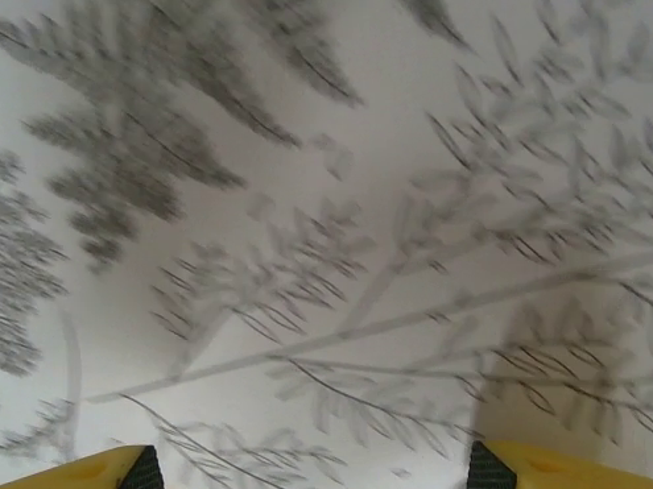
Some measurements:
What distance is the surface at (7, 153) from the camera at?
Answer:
It's roughly 10.6 cm from the lens.
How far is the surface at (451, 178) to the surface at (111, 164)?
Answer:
6.5 cm or so.
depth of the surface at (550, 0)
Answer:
Estimated at 7.7 cm.
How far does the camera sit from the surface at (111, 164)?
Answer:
That's 10.1 cm.
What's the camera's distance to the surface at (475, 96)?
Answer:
About 8.2 cm from the camera.
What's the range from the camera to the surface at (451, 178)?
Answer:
8.6 cm, roughly.
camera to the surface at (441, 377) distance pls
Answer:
Approximately 9.4 cm.
